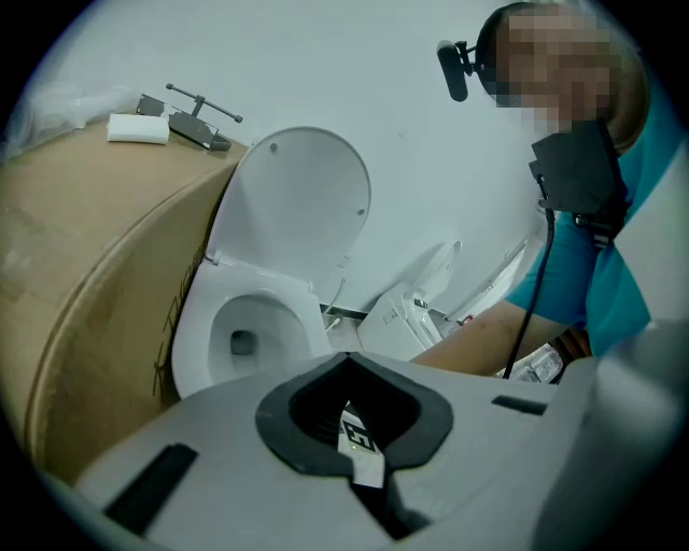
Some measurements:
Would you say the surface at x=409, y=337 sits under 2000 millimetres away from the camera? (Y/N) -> Y
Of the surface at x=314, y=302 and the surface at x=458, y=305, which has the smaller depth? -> surface at x=314, y=302
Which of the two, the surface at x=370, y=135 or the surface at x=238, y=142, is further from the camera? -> surface at x=370, y=135
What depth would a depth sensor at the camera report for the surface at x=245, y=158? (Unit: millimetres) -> 263
